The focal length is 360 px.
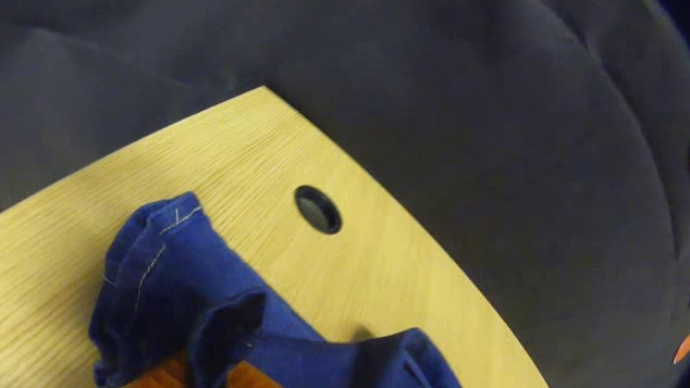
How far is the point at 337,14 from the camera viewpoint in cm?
29.0

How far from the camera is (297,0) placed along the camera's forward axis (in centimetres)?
27.6

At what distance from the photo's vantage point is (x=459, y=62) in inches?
11.79

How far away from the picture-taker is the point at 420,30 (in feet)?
0.965

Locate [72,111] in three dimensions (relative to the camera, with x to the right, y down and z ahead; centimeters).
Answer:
(-26.8, -10.6, 26.7)

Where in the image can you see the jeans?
(176, 285)

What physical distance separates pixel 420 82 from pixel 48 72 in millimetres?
385

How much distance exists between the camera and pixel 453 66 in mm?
304

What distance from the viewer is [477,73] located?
29.8cm

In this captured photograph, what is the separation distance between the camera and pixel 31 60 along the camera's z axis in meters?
0.234

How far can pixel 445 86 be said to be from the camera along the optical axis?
0.318 meters

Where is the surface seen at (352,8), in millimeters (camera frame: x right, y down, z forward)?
(24, -192, 285)
